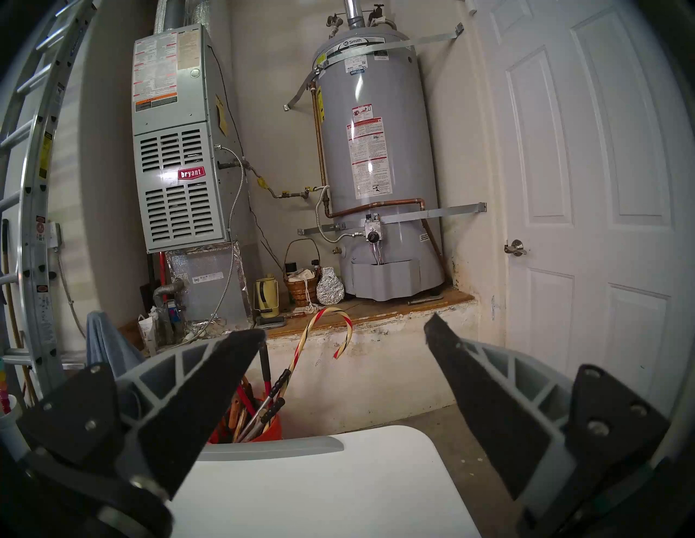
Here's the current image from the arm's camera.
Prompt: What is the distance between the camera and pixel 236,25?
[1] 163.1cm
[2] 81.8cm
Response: 1

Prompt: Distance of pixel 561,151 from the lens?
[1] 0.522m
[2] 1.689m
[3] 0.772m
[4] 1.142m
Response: 3

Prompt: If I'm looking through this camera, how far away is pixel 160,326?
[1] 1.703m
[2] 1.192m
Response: 2

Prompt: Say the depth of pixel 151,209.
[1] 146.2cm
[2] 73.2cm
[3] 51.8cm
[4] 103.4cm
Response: 4

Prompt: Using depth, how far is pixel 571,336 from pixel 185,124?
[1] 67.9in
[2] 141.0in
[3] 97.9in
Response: 1

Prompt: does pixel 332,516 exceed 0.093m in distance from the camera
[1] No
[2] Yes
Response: 2

